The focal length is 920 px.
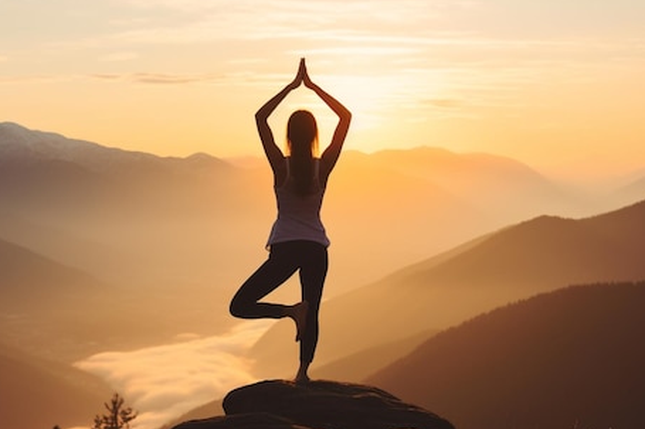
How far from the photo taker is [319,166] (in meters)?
12.2

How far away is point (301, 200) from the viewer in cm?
1212

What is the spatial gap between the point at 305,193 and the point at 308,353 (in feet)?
8.04

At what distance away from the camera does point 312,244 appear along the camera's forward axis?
39.8ft

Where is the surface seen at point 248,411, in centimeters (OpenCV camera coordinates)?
(-103, 275, 1277)

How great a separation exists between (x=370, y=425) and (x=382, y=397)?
1262 mm

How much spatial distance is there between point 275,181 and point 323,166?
678 millimetres

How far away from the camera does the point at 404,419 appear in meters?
12.4

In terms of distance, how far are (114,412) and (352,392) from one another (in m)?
56.6

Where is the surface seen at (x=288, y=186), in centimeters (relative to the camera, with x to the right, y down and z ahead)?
(-45, -37, 1206)

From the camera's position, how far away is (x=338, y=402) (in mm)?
12586

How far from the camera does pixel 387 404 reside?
12990mm

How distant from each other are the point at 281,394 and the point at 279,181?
3.06m

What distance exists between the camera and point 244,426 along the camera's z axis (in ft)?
35.8

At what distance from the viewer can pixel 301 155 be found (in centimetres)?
1182

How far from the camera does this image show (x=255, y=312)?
40.6 feet

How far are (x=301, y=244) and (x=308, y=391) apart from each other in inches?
90.1

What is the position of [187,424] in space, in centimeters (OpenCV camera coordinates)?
(-169, 263, 1147)
